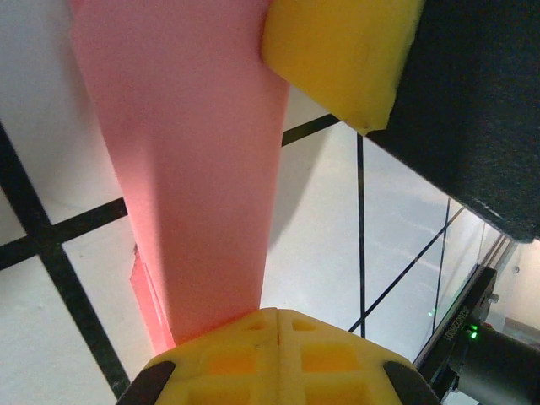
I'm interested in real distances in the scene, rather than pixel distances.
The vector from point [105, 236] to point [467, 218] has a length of 26.4 cm.
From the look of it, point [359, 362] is 6.4 cm from the camera.
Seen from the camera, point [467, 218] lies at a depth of 25.4 cm.
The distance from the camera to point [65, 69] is 5.5 cm.
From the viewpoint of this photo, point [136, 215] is 6.5 cm away.
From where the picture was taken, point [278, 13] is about 7.2 cm away.
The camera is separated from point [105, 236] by 6.6 cm.
